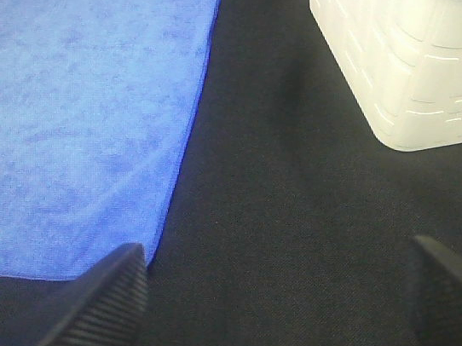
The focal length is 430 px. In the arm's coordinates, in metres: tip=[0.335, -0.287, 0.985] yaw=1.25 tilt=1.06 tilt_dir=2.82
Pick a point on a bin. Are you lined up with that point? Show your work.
Bin: pixel (434, 65)
Going straight down, the gripper lands: below the picture
Error right in the picture ≈ 0.133 m
Error up in the picture ≈ 0.219 m
Picture right, in the arm's axes = (cos(yaw), sin(yaw)) = (cos(1.25), sin(1.25)) = (0.315, 0.949)
Picture up, in the arm's axes = (-sin(yaw), cos(yaw)) = (-0.949, 0.315)
Move = error right × picture right + error up × picture up = 0.133 × (0.315, 0.949) + 0.219 × (-0.949, 0.315) = (-0.166, 0.195) m
New position = tip + move = (0.335, -0.287) + (-0.166, 0.195) = (0.169, -0.092) m
Length of the move = √((-0.166)² + 0.195²) = 0.256 m
Lined up (within 0.02 m)? 0.256 ≥ 0.02, so no
